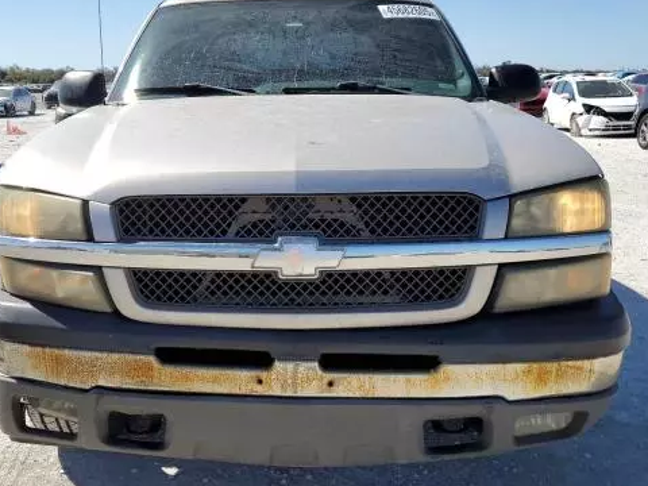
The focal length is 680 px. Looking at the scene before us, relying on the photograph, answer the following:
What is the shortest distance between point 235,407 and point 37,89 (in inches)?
1864

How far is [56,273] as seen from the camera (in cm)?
201

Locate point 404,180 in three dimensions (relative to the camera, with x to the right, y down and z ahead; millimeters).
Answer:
(230, -180, 1969)

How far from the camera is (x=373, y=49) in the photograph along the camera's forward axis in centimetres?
336

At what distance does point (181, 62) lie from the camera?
3.26 m

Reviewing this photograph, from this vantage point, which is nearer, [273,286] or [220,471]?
[273,286]

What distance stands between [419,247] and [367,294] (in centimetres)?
20

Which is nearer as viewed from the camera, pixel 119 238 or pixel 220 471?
pixel 119 238

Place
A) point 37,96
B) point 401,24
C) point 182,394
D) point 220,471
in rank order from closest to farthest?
point 182,394, point 220,471, point 401,24, point 37,96

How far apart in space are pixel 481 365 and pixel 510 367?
89mm

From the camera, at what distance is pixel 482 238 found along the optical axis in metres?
1.98

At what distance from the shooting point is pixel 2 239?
82.3 inches

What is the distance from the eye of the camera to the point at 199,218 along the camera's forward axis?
1972 mm

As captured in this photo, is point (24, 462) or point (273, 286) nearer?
point (273, 286)

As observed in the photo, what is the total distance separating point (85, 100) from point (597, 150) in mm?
12963

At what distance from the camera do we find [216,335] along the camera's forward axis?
6.33 feet

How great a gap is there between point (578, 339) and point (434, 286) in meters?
0.43

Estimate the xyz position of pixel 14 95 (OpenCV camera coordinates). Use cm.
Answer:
(-1252, -597, 2703)

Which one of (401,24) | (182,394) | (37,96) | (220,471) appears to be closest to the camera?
(182,394)

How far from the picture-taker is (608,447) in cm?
294

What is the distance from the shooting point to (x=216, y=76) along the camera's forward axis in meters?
3.18

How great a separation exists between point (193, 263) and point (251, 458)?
23.5 inches

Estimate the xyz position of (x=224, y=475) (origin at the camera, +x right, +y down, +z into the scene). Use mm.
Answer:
(-398, 933, 2706)
